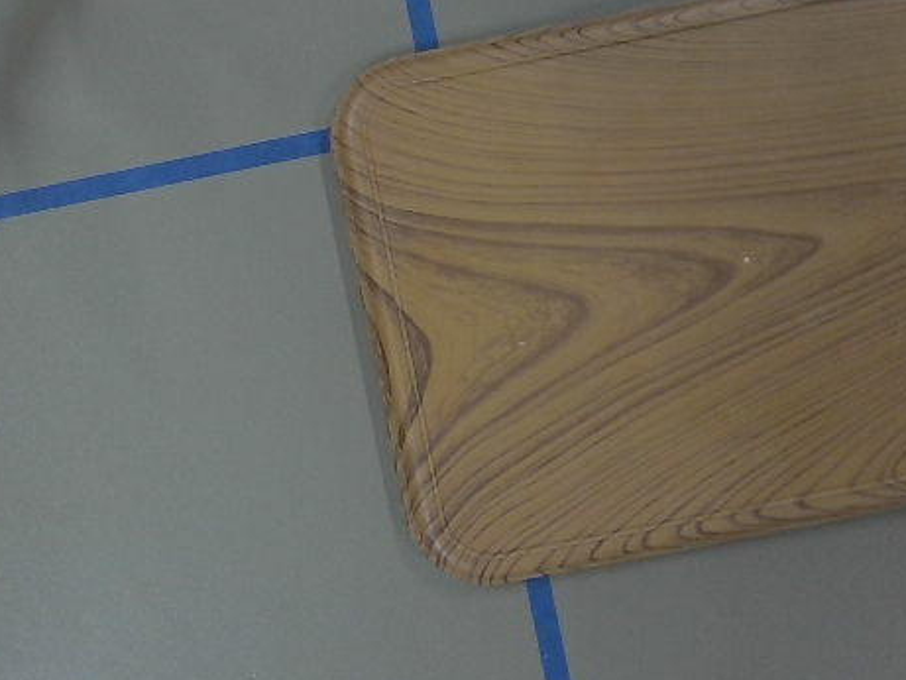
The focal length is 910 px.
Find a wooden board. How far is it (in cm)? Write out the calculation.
Pixel: (673, 287)
Edge pixels: (632, 14), (734, 541)
Apparent size = √((734 − 632)² + (541 − 14)²) = 537 px
True size ≈ 21.0 cm
Distance = focal length × true size ÷ apparent size = 910 × 21.0 ÷ 537 = 35.6 cm
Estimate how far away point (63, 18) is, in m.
0.384
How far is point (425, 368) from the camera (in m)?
0.359
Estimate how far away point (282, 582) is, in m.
0.371
